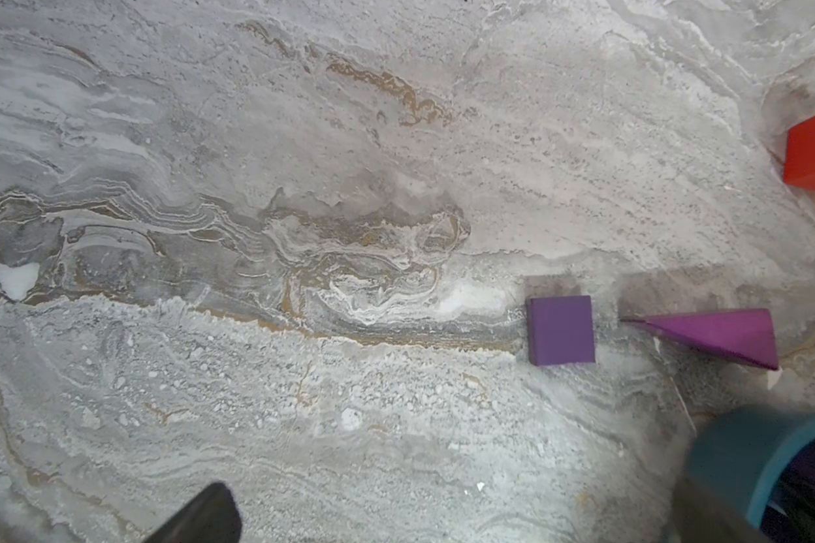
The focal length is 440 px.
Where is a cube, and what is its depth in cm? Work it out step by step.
Location: (560, 330)
Endpoints: (527, 333), (593, 329)
Span in pixels = sqrt((593 - 527)^2 + (333 - 329)^2) = 66 px
Physical span ≈ 3.1 cm
Distance from the camera = focal length * physical span / span in pixels = 440 * 3.1 / 66 = 20.7 cm
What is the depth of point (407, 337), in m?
0.218
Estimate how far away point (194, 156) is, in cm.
22.4
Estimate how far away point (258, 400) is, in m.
0.212
